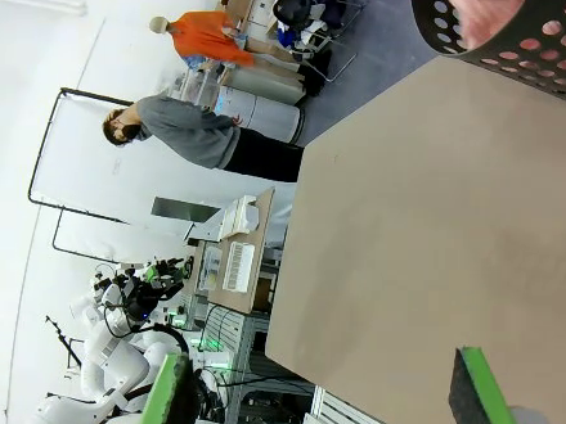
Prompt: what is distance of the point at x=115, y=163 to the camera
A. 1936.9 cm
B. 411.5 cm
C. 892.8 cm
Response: B

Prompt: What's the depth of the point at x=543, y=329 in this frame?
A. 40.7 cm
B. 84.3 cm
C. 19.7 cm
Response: A

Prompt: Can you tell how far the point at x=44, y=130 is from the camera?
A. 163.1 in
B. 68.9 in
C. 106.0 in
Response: A

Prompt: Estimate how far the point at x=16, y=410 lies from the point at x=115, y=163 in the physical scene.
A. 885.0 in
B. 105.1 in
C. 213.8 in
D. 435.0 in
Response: B

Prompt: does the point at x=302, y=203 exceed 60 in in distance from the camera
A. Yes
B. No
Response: B

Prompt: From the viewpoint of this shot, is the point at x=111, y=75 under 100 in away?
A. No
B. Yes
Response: A

